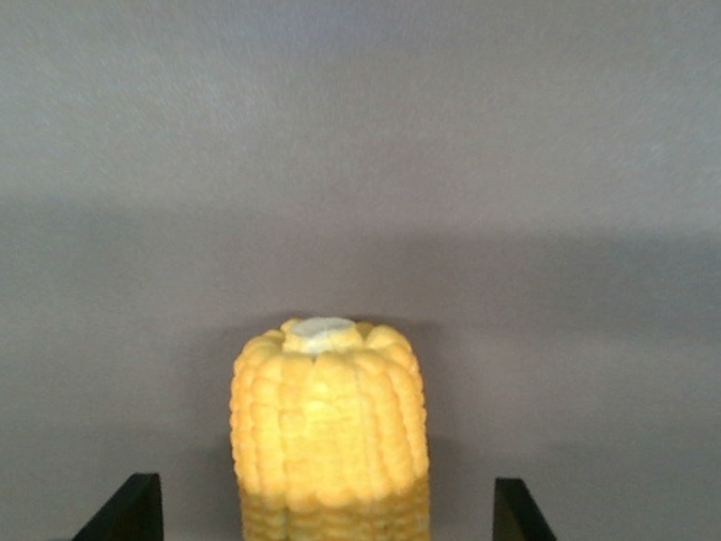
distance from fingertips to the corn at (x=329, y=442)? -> About 41mm.
